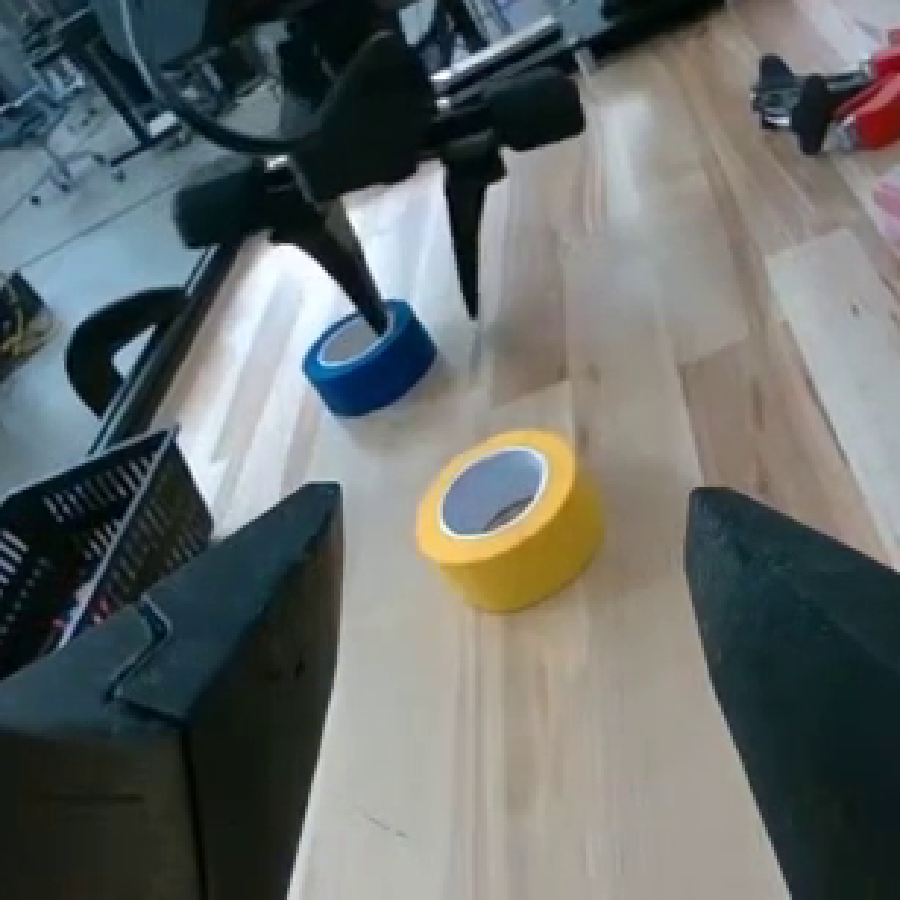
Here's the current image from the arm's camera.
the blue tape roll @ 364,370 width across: 6 cm.
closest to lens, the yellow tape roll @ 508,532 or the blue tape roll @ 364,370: The yellow tape roll.
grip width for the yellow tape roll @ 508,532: 6 cm.
